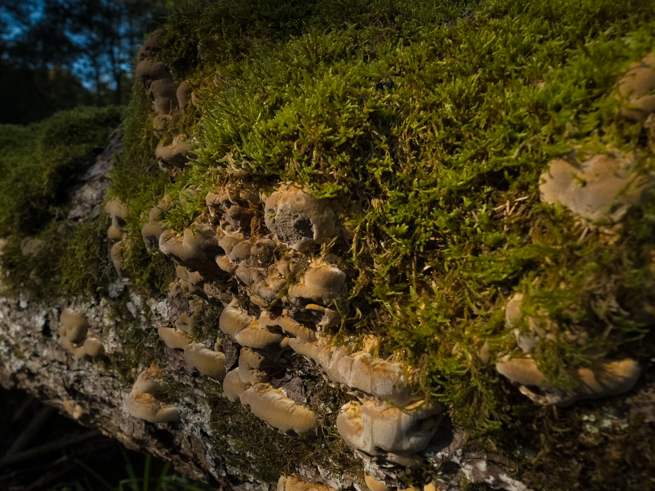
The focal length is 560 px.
| the fungus cap at x=596, y=186–the bracket fungus at x=588, y=378 distance | 117 millimetres. |
| the fungus cap at x=596, y=186 depth value | 335 millimetres. |
| the bracket fungus at x=588, y=378 end-to-end length | 87 millimetres. |
| real length of the fungus cap at x=596, y=186 | 68 millimetres. |
